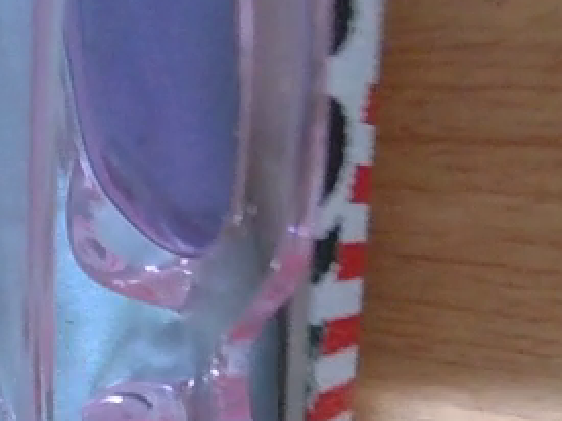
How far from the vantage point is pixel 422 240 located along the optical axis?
0.315ft

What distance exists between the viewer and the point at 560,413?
0.316 ft

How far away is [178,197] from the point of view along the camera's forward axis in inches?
3.79

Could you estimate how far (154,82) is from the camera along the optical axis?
0.308 feet

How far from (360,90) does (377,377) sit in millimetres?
37

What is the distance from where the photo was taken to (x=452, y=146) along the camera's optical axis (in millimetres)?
92

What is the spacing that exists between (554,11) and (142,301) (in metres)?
0.06

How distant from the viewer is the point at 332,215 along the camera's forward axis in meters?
0.09

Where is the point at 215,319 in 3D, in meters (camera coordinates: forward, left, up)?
(0.097, 0.008, -0.013)

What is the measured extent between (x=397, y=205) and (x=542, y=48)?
22mm

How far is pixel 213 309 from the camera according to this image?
97 millimetres

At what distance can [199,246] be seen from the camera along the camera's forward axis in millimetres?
97

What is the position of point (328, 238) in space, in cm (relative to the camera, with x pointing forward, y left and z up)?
(9.1, -0.5, -0.3)

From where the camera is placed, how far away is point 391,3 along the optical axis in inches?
3.53

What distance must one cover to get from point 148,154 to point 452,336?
4.2 centimetres

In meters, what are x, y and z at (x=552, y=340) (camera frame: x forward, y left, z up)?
(0.094, -0.030, -0.015)

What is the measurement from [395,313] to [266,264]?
0.02 m
